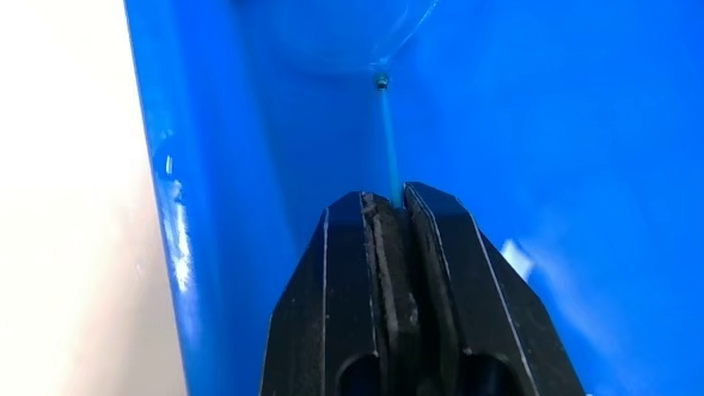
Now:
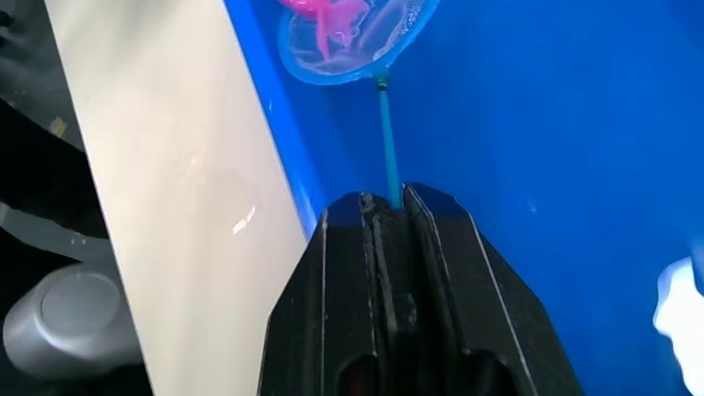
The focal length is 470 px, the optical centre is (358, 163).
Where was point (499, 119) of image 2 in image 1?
[498, 209]
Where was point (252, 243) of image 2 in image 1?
[104, 298]
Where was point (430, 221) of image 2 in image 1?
on the gripper
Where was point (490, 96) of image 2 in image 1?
[493, 173]
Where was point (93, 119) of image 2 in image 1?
out of view
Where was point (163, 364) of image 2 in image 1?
out of view
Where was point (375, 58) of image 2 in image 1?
moved
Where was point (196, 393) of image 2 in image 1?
out of view
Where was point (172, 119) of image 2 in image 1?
[7, 65]
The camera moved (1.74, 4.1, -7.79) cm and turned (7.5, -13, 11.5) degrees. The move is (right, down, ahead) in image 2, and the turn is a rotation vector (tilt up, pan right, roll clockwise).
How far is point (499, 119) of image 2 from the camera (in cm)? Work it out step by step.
In image 1: (498, 209)
Lens distortion: small
Corrected for the turn = (498, 209) rotated by (-7.5, 13, -11.5) degrees = (643, 236)
Disparity in x = 643 − 499 = 144 px
Pixels from centre = 643 − 358 = 285 px
Depth = (focal length × move right − pixels from centre × move ahead) ÷ disparity = (470 × 1.74 − 285 × (-7.79)) ÷ 144 = (817.8 − (-2220.15)) ÷ 144 = 3037.95 ÷ 144 = 21.1 cm
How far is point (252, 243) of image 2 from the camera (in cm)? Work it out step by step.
In image 1: (104, 298)
Lens distortion: small
Corrected for the turn = (104, 298) rotated by (-7.5, 13, -11.5) degrees = (255, 390)
Disparity in y = 390 − 243 = 147 px
Pixels from centre = 390 − 163 = 227 px
Depth = (focal length × move down − pixels from centre × move ahead) ÷ disparity = (470 × 4.1 − 227 × (-7.79)) ÷ 147 = (1927 − (-1768.33)) ÷ 147 = 3695.33 ÷ 147 = 25.1 cm
